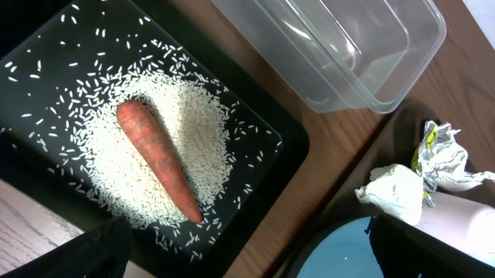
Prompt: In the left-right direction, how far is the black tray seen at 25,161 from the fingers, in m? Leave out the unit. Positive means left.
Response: 0.187

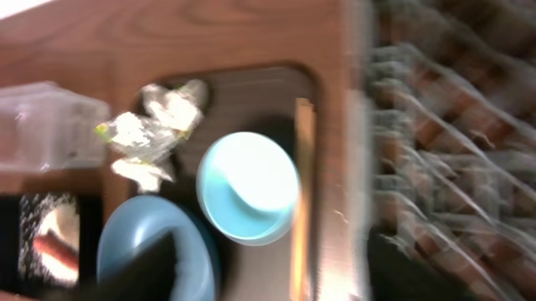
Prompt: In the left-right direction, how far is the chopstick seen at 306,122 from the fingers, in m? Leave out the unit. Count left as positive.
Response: -0.046

